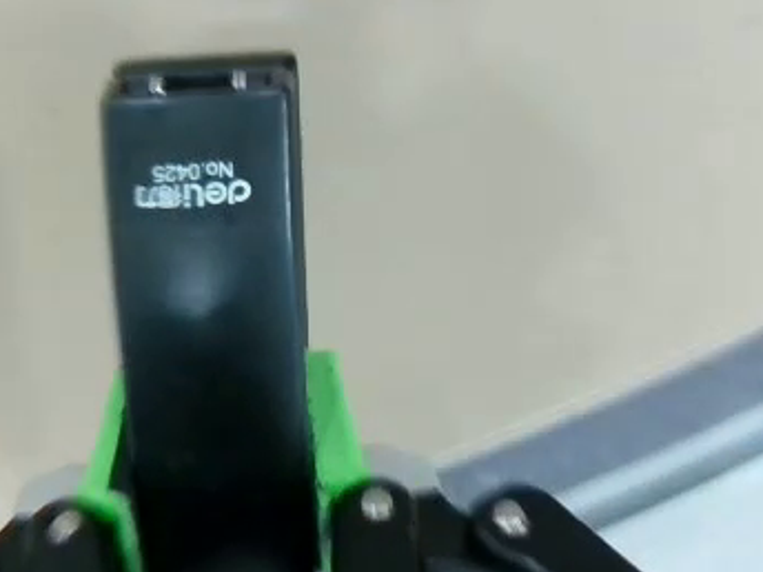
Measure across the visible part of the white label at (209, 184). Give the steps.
Real size ≈ 1.5 cm
Edges: (138, 184), (251, 184)
Size in the image = 251 - 138 = 113 px
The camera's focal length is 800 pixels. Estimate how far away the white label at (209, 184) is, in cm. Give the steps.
Distance = focal length · real size / size in the image = 800 · 1.5 / 113 = 10.6 cm
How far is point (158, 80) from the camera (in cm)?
11.1
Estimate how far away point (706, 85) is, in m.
0.26
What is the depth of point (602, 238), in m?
0.28
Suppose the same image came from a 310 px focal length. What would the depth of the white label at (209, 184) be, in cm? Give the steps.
Distance = focal length · real size / size in the image = 310 · 1.5 / 113 = 4.1 cm
